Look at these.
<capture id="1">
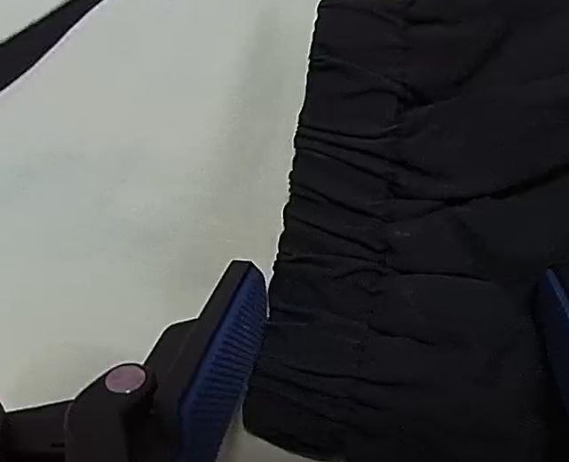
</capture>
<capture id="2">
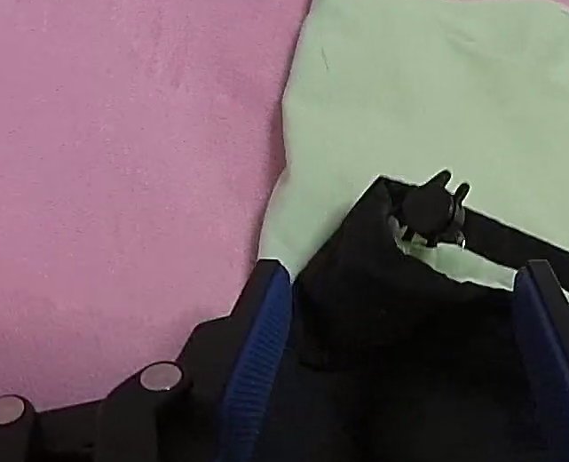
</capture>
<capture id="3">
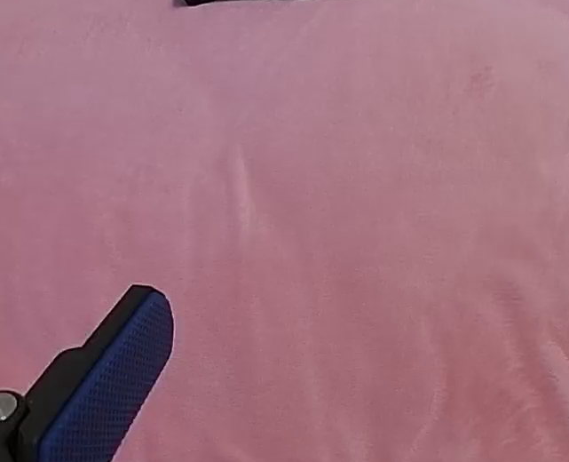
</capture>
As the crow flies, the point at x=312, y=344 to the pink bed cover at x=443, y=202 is 15.0 centimeters.
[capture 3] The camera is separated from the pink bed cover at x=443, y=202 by 41.4 centimeters.
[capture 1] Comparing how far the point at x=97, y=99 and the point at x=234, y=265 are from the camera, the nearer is the point at x=234, y=265.
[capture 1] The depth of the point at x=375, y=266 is 10.8 centimeters.
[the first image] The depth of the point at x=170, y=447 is 7.3 centimeters.
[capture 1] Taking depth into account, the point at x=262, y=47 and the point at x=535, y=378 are 10.1 centimeters apart.
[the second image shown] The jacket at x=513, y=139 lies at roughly 19.4 centimeters from the camera.
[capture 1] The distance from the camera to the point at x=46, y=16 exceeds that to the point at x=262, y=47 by 2.5 centimeters.
